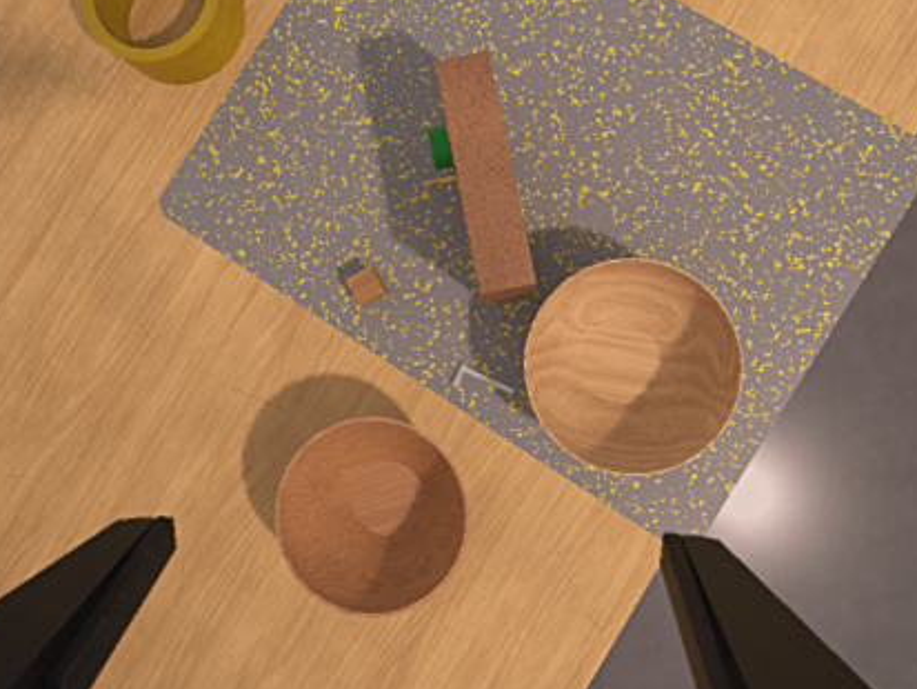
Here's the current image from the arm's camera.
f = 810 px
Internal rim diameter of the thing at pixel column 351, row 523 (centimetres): 11 cm
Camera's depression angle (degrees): 85 deg
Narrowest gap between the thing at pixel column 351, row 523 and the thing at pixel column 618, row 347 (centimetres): 6 cm
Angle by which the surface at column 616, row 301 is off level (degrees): 45 deg
